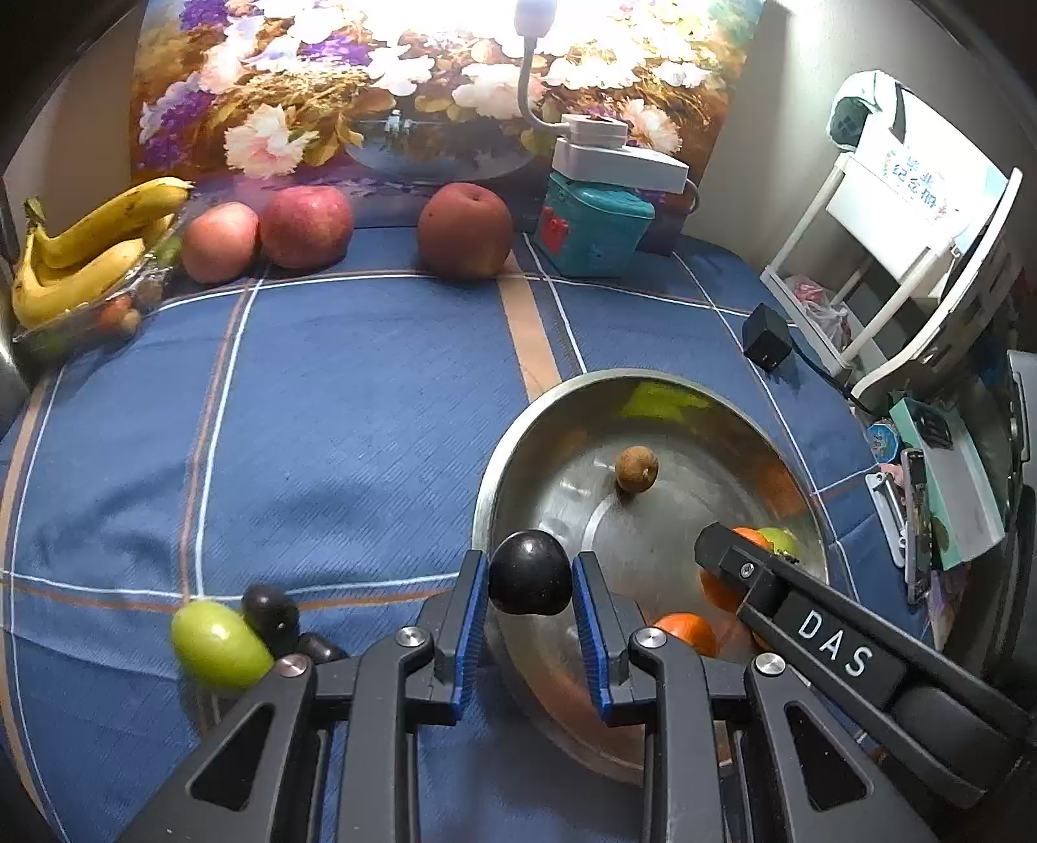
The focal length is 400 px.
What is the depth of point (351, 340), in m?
0.23
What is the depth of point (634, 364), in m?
0.29
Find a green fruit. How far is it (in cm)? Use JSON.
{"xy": [218, 644], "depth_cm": 10.7}
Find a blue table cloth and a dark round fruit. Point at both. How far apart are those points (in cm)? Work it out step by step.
Blue table cloth: pixel (337, 415), depth ~ 20.4 cm
Dark round fruit: pixel (530, 574), depth ~ 11.8 cm
Offset in the image plane ~ 12.1 cm
Depth offset = 20.4 - 11.8 = 8.6 cm
Straight-line distance = sqrt(offset in the image plane**2 + depth offset**2) = sqrt(12.1**2 + 8.6**2) = 14.8 cm
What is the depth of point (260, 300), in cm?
22.9
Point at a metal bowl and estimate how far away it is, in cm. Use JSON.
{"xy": [649, 396], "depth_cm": 24.1}
